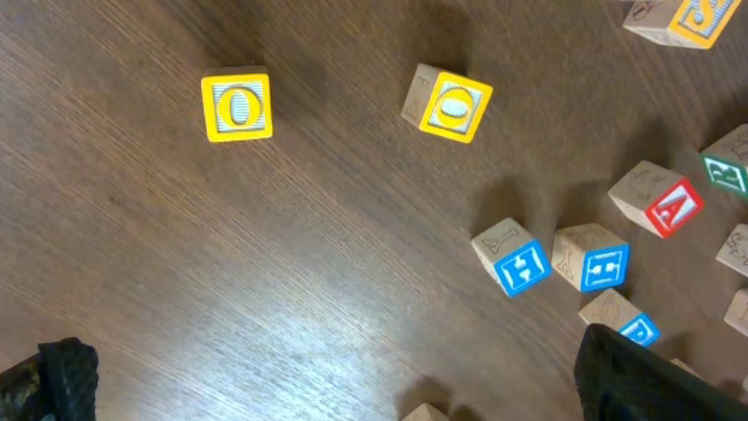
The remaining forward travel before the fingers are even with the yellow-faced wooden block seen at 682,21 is 6.7 in.
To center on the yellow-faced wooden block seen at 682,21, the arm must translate right.
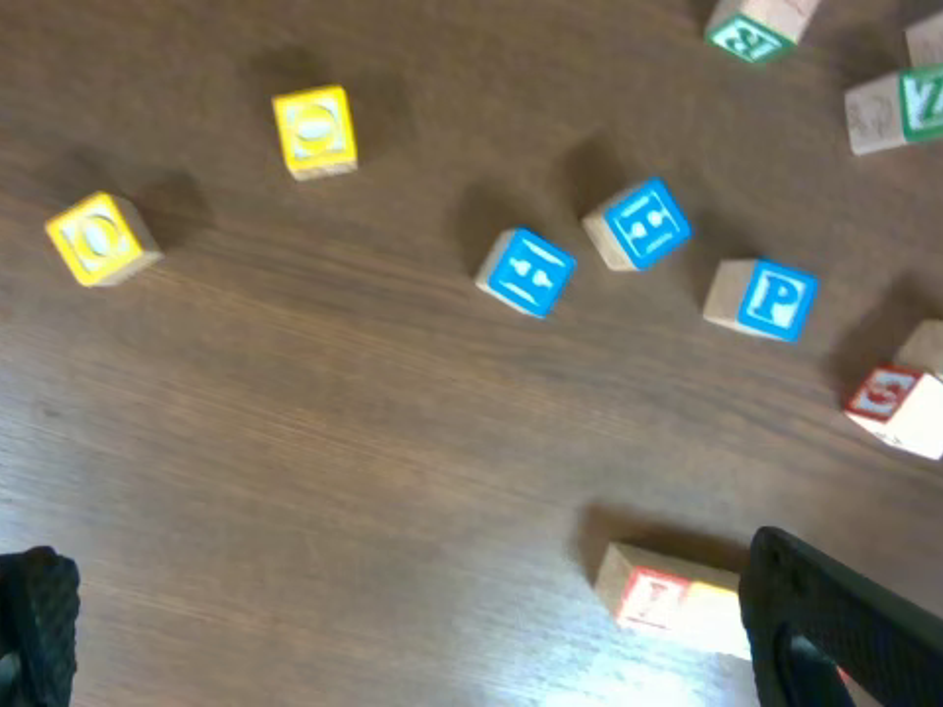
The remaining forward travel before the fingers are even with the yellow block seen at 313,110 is 8.5 in.
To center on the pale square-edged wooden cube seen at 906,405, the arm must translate right.
